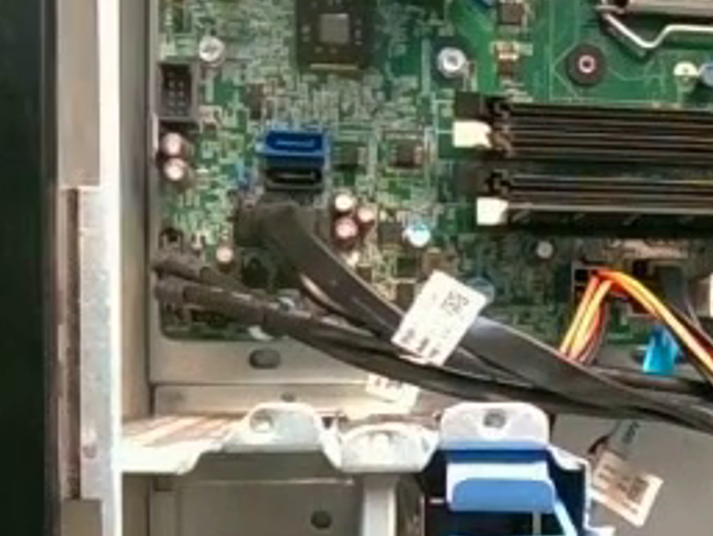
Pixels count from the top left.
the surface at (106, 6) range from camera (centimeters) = 17
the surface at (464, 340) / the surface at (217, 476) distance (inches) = 4
